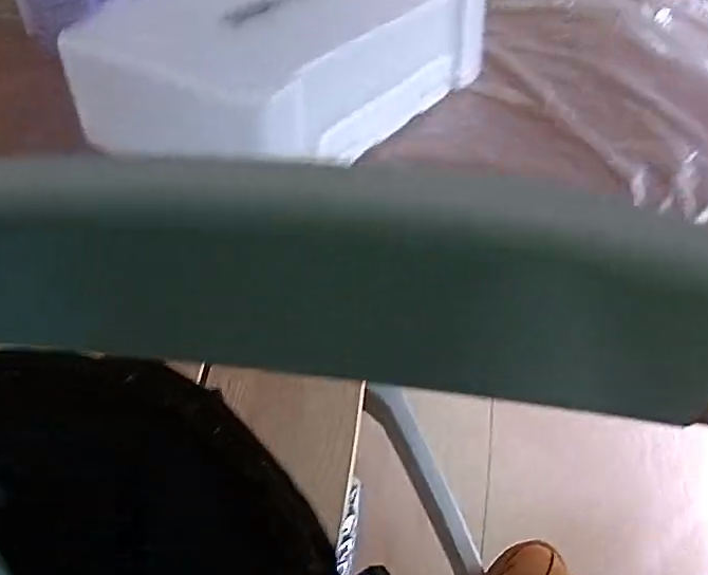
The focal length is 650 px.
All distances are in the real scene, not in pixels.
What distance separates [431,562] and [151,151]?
2.649 ft

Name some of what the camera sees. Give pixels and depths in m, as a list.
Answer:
- brown slipper (526, 572): 0.683 m
- white box (273, 43): 0.107 m

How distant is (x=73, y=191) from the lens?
0.285 ft

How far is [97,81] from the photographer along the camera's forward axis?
0.363 feet

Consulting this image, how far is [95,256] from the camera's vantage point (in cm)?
9.3

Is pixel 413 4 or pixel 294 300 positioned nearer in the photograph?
pixel 294 300

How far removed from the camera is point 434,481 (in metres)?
0.758

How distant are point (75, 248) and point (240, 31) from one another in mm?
50

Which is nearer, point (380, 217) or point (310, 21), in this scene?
point (380, 217)

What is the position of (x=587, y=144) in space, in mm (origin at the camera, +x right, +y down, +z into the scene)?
(53, -32, 135)

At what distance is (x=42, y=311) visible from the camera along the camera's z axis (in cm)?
10.2

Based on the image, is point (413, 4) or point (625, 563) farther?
point (625, 563)

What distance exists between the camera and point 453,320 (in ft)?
0.320

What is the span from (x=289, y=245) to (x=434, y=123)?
6.0cm

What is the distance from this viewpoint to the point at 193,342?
0.105 m

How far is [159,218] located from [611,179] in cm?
9.2

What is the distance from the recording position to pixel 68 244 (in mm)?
91

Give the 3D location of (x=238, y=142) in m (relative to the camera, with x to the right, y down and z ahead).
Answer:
(-0.017, -0.023, 0.102)
